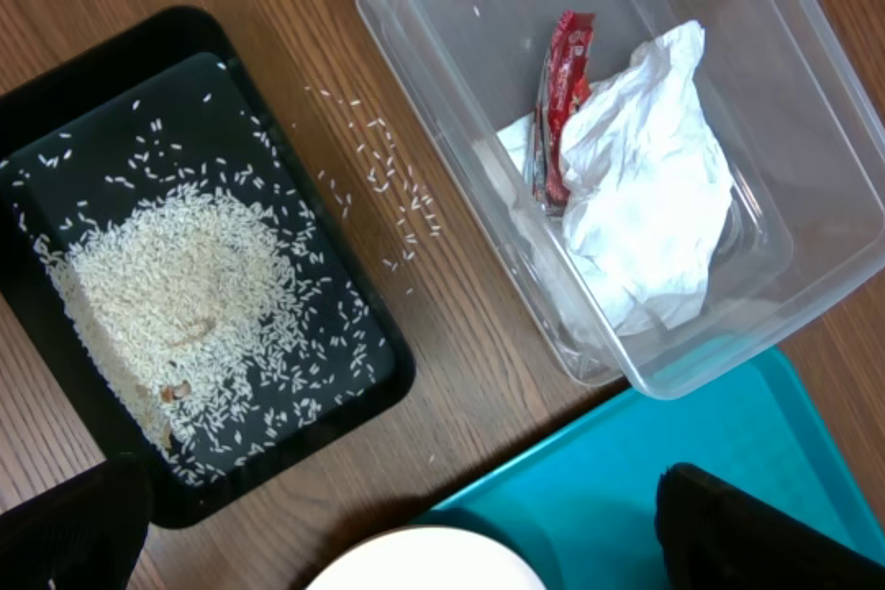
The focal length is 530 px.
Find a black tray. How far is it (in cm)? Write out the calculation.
Position in the image: (61, 104)
Endpoints: (55, 70), (290, 464)
Span in the image = sqrt((290 - 55)**2 + (464 - 70)**2) = 459 px
True span ~ 28.7 cm
Depth = focal length * true span / span in the image = 530 * 28.7 / 459 = 33.1 cm
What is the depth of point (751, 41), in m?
0.319
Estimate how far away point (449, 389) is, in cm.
36.4
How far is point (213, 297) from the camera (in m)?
0.346
